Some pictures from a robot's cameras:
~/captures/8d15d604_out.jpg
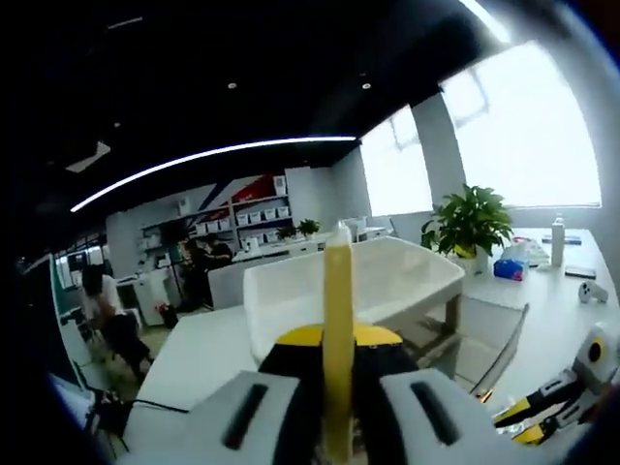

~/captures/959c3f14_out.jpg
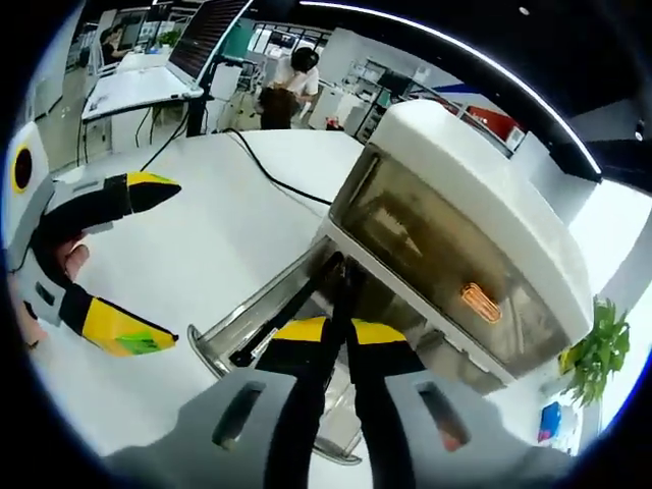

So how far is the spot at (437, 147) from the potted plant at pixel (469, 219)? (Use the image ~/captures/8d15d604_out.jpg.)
The distance is about 7.1 feet.
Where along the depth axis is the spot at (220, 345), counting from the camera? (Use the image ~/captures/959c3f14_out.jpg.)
0.4 feet or so.
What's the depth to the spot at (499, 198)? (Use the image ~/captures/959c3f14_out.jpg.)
It's 0.3 feet away.
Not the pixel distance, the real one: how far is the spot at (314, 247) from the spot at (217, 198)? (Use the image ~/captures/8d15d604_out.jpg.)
Just about 10.5 feet.
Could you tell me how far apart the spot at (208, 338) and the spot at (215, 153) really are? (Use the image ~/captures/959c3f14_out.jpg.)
They're about 1.3 feet apart.
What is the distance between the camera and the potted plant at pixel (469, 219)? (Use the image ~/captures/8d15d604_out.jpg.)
2.1 feet or so.
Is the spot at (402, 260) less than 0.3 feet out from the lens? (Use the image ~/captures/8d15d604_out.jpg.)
No.
